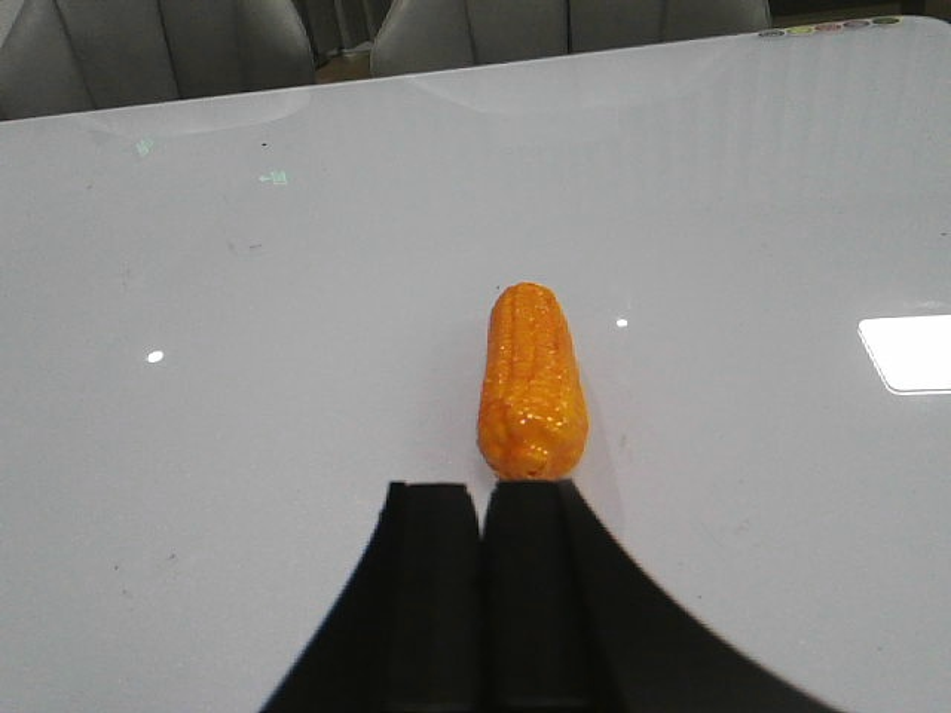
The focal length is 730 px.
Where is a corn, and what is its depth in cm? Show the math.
Pixel: (531, 379)
Edge pixels: (483, 379), (581, 382)
Size in pixels = sqrt((581 - 483)**2 + (382 - 379)**2) = 98 px
True size ~ 4.2 cm
Depth = focal length * true size / size in pixels = 730 * 4.2 / 98 = 31.3 cm
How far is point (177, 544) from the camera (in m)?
0.317
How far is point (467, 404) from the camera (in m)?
0.363
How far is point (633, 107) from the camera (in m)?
0.650
